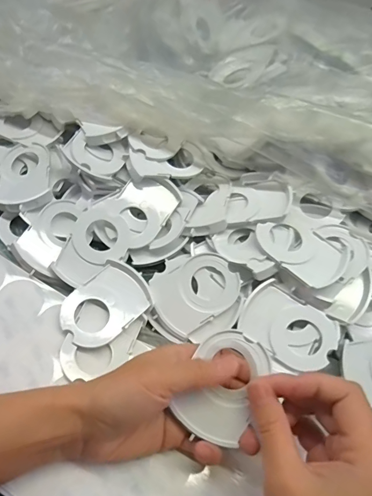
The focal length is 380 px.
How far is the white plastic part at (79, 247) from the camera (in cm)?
35.5
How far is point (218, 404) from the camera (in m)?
0.26
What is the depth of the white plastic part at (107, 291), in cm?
33.3
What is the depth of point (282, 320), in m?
0.32
